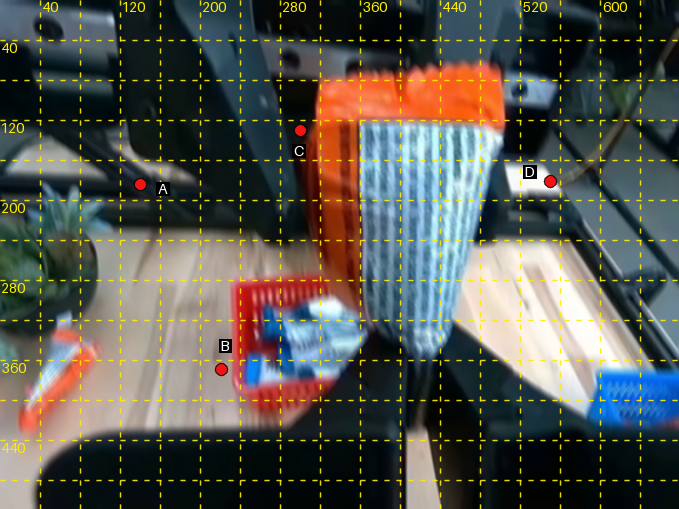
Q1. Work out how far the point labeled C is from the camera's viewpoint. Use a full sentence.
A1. The point labeled C appears at a camera distance of 145 millimeters.

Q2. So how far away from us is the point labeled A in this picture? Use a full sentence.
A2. The point labeled A has a depth from the camera of 504 millimeters.

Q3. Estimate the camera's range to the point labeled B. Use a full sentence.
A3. The camera sees the point labeled B at a depth of 420 millimeters.

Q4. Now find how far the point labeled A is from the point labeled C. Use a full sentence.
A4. Measured point to point, the point labeled C and the point labeled A are 411 millimeters apart.

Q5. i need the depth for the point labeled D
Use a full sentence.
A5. The z-distance from the camera to the point labeled D is 710 millimeters.

